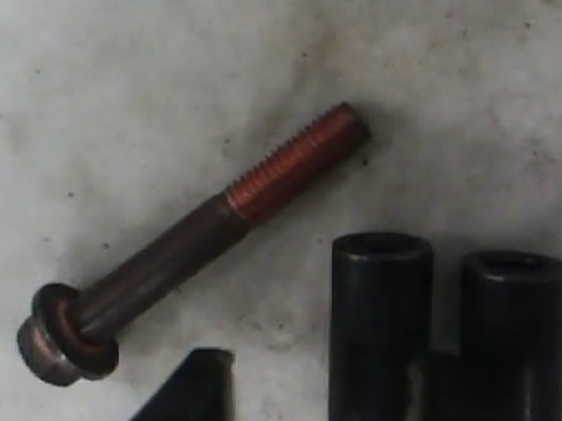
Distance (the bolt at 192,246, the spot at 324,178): 0.027 metres
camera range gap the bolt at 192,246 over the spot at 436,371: 0.025 metres
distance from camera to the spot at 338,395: 0.129 metres
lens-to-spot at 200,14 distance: 0.132 metres
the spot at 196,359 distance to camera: 0.108 metres
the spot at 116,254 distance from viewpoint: 0.145 metres
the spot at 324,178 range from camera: 0.134 metres
